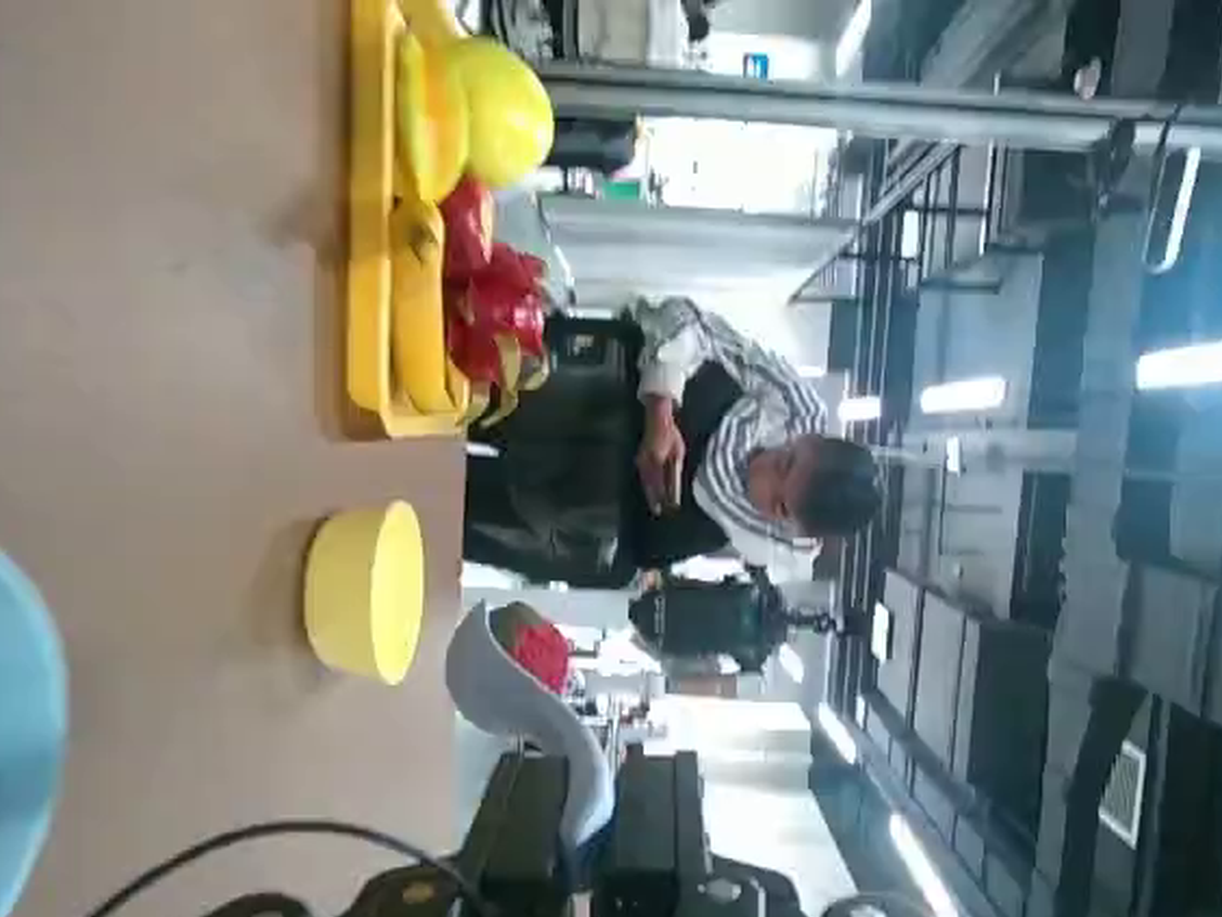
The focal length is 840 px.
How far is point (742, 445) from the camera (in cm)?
152.2
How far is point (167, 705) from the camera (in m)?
0.363
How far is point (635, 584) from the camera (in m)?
1.532
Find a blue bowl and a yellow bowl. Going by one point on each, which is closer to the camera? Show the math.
Blue bowl: pixel (7, 649), depth ~ 21.3 cm
Yellow bowl: pixel (365, 584), depth ~ 48.7 cm
Compare the depths: 21.3 < 48.7
Closer: blue bowl
